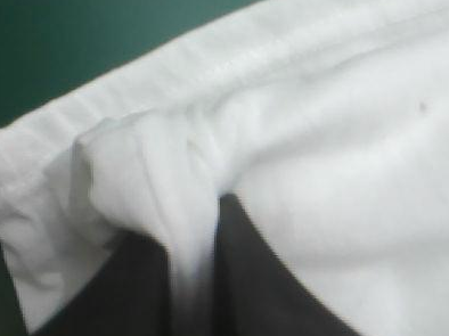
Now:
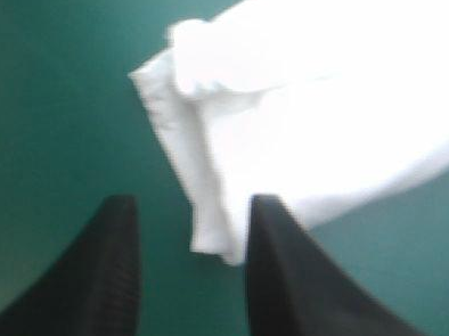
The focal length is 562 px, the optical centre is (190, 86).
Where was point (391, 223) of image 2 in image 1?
out of view
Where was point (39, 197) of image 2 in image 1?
out of view
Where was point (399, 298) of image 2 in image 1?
out of view
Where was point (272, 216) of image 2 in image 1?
on the gripper
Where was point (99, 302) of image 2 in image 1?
on the gripper
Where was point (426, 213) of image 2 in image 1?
out of view
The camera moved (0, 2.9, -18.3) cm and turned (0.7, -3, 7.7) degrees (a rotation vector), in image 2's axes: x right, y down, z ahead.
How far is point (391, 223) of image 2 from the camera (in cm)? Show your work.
Match in image 1: out of view, so can't triangulate
Depth ~ 31.5 cm
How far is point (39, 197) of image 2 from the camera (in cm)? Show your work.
Match in image 1: out of view, so can't triangulate
Depth ~ 33.1 cm
